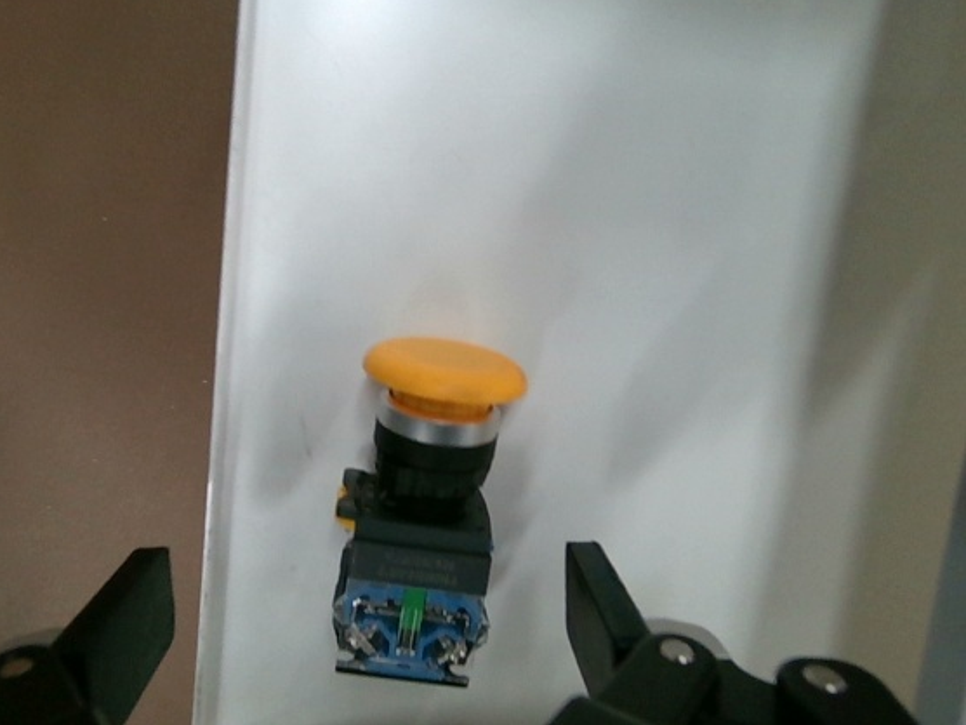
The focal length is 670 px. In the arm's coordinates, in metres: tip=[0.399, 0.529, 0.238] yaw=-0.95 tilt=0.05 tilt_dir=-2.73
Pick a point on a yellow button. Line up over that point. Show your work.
Yellow button: at (435, 485)
Going straight down, the gripper lands at: (370, 554)
Error right in the image ≈ 0.017 m
Error up in the image ≈ 0.016 m
Image right, in the arm's axes = (cos(yaw), sin(yaw)) = (cos(-0.95), sin(-0.95)) = (0.582, -0.813)
Image up, in the arm's axes = (-sin(yaw), cos(yaw)) = (0.813, 0.582)
Move = error right × image right + error up × image up = 0.017 × (0.582, -0.813) + 0.016 × (0.813, 0.582) = (0.023, -0.005) m
Target = tip + move = (0.399, 0.529) + (0.023, -0.005) = (0.422, 0.524) m
Length of the move = √(0.023² + (-0.005)²) = 0.024 m
Lined up to begin with (within 0.02 m)? 0.024 ≥ 0.02, so no
